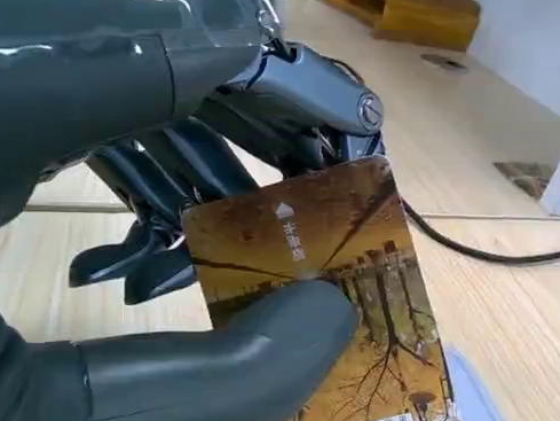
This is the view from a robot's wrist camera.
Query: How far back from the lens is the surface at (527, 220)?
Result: I'd estimate 27.4 cm.
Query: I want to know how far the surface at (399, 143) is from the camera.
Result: Approximately 33.8 cm.
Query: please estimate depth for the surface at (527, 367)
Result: Depth: 16.9 cm.
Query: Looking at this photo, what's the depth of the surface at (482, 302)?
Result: Roughly 19.7 cm.
